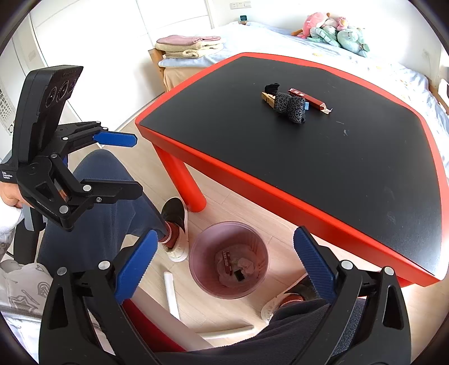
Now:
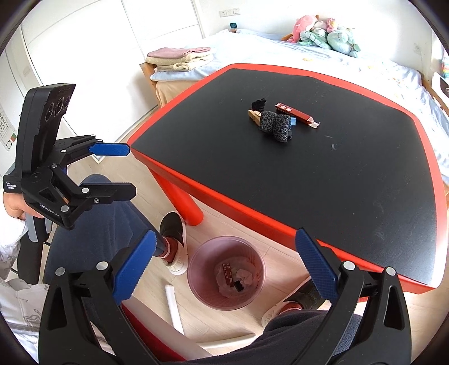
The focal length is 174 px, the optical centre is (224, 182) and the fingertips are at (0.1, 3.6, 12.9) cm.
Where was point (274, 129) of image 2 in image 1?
[289, 110]
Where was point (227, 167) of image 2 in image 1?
[241, 144]
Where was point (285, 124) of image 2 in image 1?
[300, 106]
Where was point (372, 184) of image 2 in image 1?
[382, 171]
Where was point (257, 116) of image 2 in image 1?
[271, 98]
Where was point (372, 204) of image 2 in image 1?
[383, 190]
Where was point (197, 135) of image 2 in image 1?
[208, 114]
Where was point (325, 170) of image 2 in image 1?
[338, 153]
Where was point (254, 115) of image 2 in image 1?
[268, 97]
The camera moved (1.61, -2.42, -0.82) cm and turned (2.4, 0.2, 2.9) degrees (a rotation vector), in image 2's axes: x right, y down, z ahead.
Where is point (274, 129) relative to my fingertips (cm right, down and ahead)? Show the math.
In image 1: (289, 110)
Lens distortion: too large to triangulate
Estimated depth ≈ 25.7 cm
Right of the camera ≈ 8.0 cm
Down from the camera ≈ -8.3 cm
Offset = (right, down, depth) - fingertips = (8.0, -8.3, 25.7) - (0.1, 3.6, 12.9) = (7.9, -11.9, 12.8) cm
Is that point where the fingertips would close? no
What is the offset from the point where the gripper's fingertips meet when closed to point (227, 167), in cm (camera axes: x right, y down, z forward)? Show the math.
In image 1: (241, 144)
Lens distortion: too large to triangulate
Estimated depth ≈ 25.7 cm
Right of the camera = (x - centre x) · depth / focal length = (227 - 224) · 25.7 / 174 = 0.4 cm
Down from the camera = (y - centre y) · depth / focal length = (167 - 182) · 25.7 / 174 = -2.2 cm
Offset = (right, down, depth) - fingertips = (0.4, -2.2, 25.7) - (0.1, 3.6, 12.9) = (0.3, -5.8, 12.8) cm
Is that point where the fingertips would close? no
